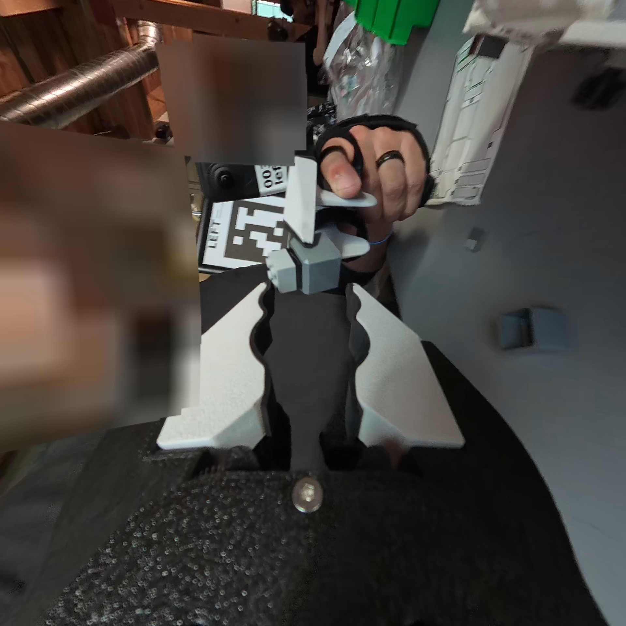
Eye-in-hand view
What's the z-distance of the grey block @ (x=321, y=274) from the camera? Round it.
13 cm.
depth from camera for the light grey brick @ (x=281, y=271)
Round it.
13 cm.
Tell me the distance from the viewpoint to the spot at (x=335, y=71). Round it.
48 cm.
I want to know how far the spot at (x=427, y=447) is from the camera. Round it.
6 cm.
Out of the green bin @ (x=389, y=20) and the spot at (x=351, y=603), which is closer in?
The spot at (x=351, y=603).
